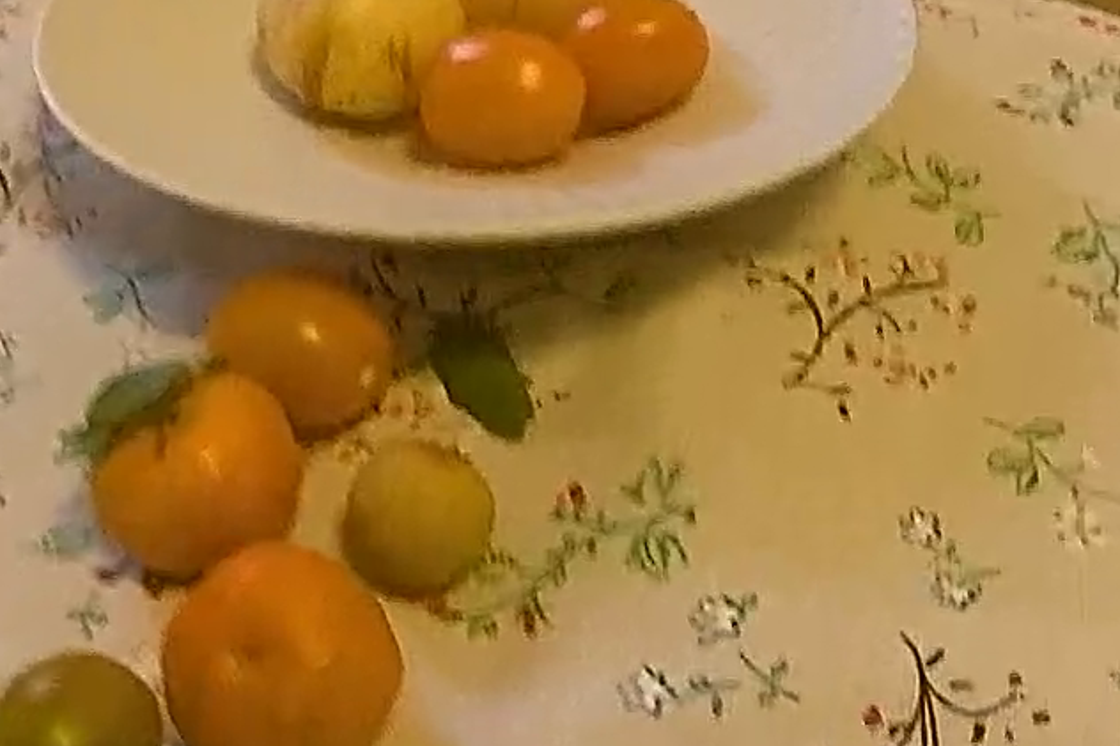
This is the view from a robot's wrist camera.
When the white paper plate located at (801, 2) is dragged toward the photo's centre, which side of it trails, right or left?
right
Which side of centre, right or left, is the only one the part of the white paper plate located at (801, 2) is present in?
right
